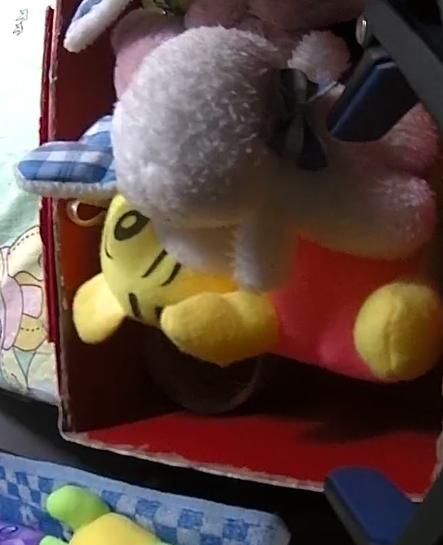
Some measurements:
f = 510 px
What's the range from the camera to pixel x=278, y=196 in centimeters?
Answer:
16.8 centimetres
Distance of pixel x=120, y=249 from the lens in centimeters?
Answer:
22.0 centimetres
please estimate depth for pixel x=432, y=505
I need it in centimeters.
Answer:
6.8 centimetres
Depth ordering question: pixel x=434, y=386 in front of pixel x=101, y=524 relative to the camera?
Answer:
yes
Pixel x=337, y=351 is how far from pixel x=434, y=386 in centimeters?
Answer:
9.9 centimetres
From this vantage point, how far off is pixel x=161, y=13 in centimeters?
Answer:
22.2 centimetres
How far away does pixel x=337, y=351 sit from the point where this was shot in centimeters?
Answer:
19.7 centimetres
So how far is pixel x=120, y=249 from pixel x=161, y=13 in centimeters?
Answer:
11.7 centimetres
